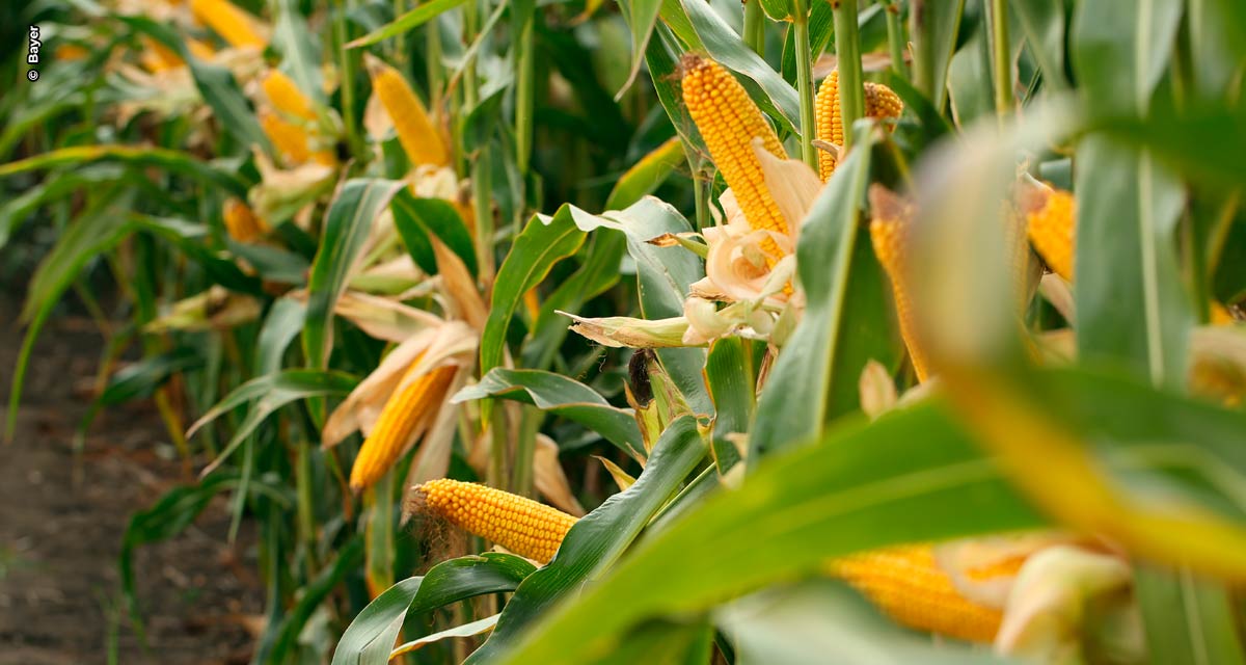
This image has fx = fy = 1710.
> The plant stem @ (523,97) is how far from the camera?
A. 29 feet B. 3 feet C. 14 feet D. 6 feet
D
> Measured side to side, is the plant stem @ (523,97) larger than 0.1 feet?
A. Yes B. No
B
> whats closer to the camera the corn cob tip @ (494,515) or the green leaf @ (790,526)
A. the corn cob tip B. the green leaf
B
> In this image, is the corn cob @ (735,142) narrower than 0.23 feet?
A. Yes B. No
A
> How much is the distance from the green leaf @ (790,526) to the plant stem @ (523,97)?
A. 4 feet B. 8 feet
A
